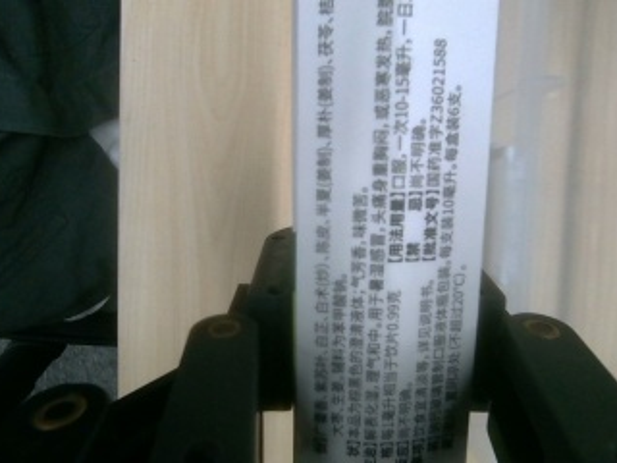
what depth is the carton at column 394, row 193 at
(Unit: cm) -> 6.6cm.
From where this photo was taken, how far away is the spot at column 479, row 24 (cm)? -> 6.2cm.
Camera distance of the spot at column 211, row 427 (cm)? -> 5.1cm.
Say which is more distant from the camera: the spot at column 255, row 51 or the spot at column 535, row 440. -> The spot at column 255, row 51.
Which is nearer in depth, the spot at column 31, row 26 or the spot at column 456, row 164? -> The spot at column 456, row 164.
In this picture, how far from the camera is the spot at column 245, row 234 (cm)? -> 28.0cm.
